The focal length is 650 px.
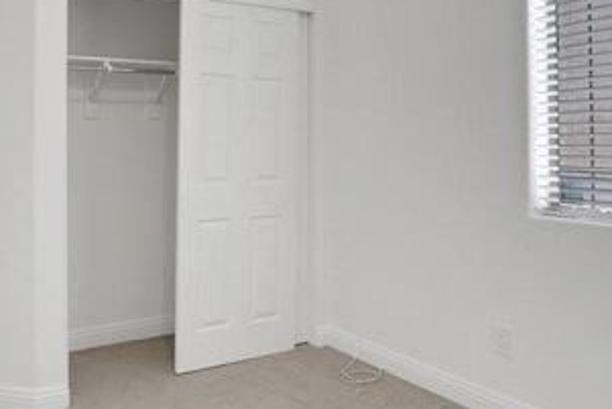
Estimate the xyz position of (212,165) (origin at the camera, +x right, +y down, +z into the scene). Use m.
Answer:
(-0.50, -0.21, 3.39)

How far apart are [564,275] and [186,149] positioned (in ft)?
5.91

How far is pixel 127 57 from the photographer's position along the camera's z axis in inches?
147

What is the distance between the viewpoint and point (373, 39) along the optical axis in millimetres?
3431

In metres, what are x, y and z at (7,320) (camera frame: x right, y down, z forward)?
(-1.35, 0.52, 2.88)

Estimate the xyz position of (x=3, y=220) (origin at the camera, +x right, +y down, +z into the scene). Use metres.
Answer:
(-1.37, 0.07, 2.84)

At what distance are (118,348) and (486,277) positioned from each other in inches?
81.5

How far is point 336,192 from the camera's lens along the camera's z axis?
3752mm

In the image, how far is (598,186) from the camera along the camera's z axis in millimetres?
2597

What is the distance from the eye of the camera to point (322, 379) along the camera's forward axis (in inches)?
132

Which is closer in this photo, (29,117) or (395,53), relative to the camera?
(29,117)

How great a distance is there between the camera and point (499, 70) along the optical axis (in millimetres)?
2843

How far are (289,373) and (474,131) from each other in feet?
4.99

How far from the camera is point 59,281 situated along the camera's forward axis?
9.61 feet

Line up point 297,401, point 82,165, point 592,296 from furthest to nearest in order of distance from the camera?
point 82,165 → point 297,401 → point 592,296

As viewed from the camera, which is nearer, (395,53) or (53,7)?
(53,7)

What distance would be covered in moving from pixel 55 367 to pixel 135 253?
1073 mm

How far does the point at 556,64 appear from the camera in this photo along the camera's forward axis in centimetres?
269

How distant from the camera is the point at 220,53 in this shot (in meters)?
3.36

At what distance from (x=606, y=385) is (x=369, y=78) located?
5.81 feet

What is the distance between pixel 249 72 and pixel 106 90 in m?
0.87

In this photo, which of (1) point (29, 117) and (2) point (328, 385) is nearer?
(1) point (29, 117)

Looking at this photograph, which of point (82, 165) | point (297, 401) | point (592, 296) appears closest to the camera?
point (592, 296)
